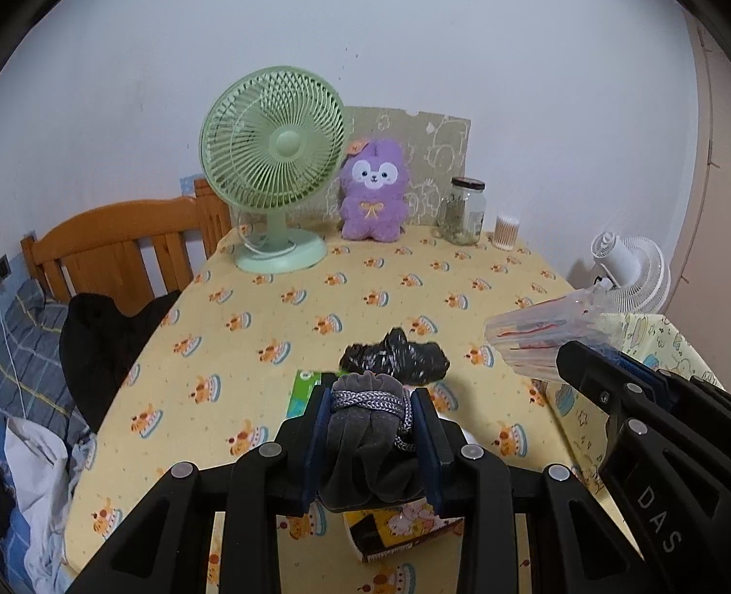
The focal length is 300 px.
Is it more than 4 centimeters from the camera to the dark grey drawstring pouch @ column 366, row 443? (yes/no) yes
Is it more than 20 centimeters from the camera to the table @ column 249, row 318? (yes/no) yes
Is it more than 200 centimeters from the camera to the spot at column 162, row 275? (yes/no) no
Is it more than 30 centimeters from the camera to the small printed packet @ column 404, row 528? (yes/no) no
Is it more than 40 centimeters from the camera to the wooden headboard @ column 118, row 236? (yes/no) yes
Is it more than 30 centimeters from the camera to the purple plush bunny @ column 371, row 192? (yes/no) yes
